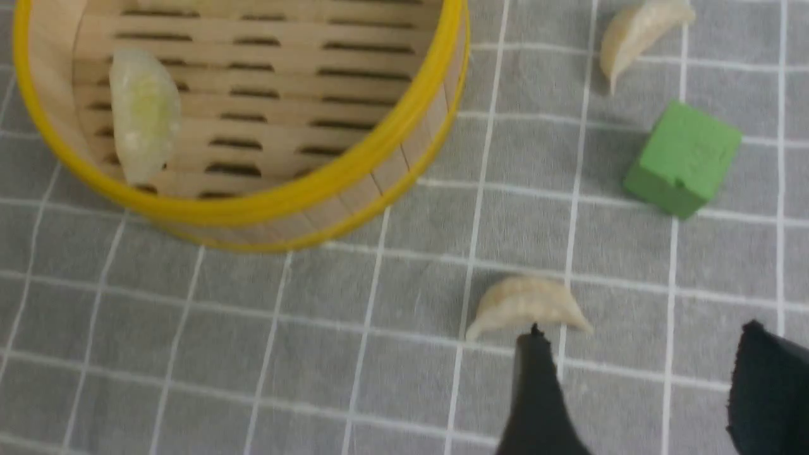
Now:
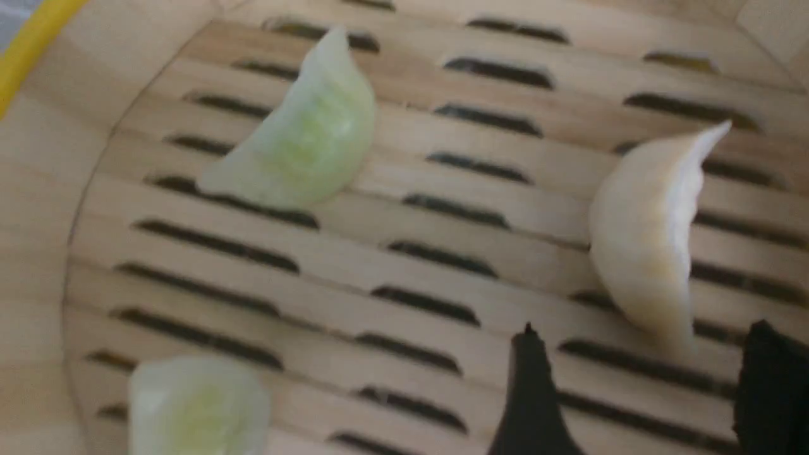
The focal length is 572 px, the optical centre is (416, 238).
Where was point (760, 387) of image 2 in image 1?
on the gripper
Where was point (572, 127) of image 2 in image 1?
out of view
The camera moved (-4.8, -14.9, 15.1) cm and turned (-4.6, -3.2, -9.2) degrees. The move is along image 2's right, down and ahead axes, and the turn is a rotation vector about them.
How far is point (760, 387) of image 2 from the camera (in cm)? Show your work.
Same point in image 1: it moves with the camera, so can't triangulate
Depth by eye ≈ 10.0 cm
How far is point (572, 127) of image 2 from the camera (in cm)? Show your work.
Same point in image 1: out of view, so can't triangulate
Depth by eye ≈ 15.5 cm
